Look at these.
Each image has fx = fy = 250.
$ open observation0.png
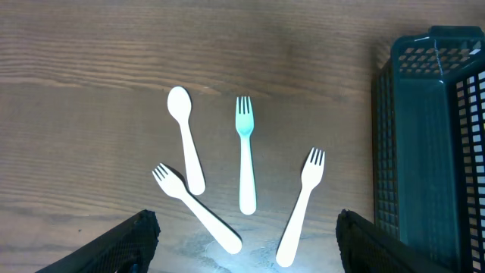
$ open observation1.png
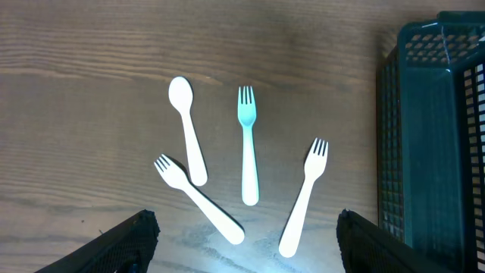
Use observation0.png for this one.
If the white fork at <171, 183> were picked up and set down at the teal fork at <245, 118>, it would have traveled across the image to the right.
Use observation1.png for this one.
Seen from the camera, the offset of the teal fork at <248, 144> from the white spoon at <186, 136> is 86 mm right, 10 mm down and 9 mm back.
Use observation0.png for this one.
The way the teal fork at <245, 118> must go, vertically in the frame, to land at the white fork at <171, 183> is down.
